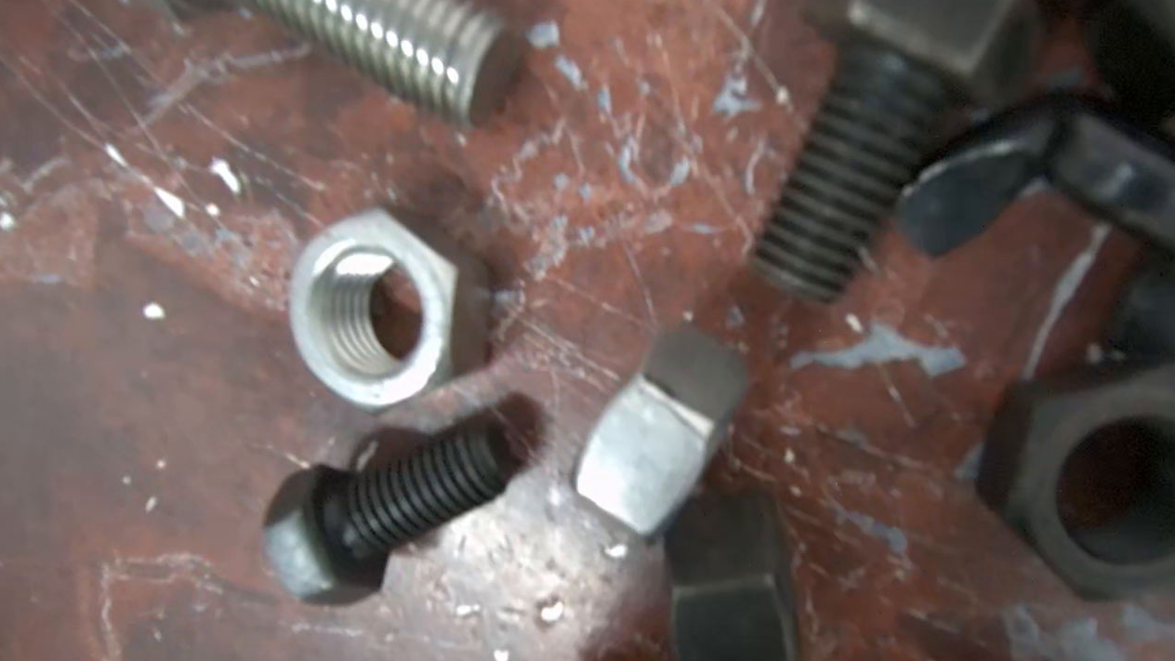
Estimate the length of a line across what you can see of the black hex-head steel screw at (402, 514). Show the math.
True span ≈ 3.2 cm
Edge pixels: (266, 552), (505, 487)
Span in the image = √((505 − 266)² + (552 − 487)²) = 248 px
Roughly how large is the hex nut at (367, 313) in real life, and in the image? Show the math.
True span ≈ 2.7 cm
Edge pixels: (297, 345), (481, 262)
Span in the image = √((481 − 297)² + (345 − 262)²) = 202 px
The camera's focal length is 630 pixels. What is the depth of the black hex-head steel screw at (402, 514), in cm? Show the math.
Depth = focal length × true span ÷ span in the image = 630 × 3.2 ÷ 248 = 8.1 cm
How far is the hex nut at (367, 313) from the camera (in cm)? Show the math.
Depth = focal length × true span ÷ span in the image = 630 × 2.7 ÷ 202 = 8.4 cm
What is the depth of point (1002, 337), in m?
0.082
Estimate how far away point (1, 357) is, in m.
0.111
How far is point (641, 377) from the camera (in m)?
0.068
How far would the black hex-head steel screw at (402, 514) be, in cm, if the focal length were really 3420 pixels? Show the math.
Depth = focal length × true span ÷ span in the image = 3420 × 3.2 ÷ 248 = 44.1 cm
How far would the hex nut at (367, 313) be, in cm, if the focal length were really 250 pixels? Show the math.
Depth = focal length × true span ÷ span in the image = 250 × 2.7 ÷ 202 = 3.3 cm
